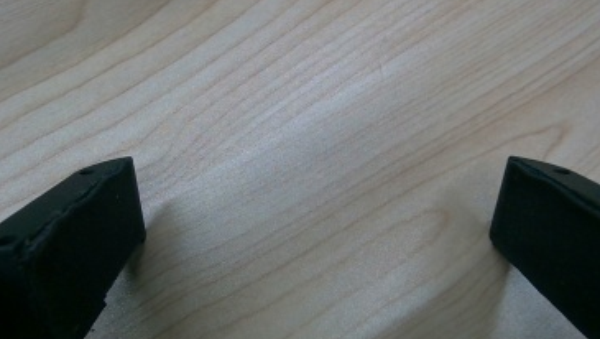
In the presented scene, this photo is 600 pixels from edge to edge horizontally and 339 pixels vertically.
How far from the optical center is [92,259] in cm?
6.7

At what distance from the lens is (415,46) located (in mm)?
123

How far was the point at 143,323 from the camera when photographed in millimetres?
87

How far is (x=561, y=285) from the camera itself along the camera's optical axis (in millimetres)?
69

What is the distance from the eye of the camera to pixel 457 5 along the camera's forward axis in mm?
131

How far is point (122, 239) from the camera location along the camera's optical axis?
0.251ft

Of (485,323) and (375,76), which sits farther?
(375,76)

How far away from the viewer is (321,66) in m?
0.119

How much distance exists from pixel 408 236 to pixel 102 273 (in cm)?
7.5

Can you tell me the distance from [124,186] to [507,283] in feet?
0.322

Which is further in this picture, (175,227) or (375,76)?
(375,76)

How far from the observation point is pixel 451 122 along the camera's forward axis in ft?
0.367

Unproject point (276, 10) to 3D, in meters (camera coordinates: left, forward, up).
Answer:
(0.008, 0.128, 0.056)

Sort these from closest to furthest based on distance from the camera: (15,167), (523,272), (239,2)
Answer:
(523,272), (15,167), (239,2)

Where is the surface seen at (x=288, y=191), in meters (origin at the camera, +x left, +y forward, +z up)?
(0.003, 0.101, -0.006)

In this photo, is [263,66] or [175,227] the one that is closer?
[175,227]

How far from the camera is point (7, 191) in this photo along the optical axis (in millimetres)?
98

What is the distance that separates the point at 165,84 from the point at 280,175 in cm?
4.9

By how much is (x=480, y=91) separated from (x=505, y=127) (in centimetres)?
1.4

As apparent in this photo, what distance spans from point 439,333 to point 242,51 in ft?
0.334

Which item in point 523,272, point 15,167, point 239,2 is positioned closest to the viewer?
point 523,272

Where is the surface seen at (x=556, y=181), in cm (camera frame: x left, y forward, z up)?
(-4.9, 6.9, -0.2)

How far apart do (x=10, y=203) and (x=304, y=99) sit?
0.294ft
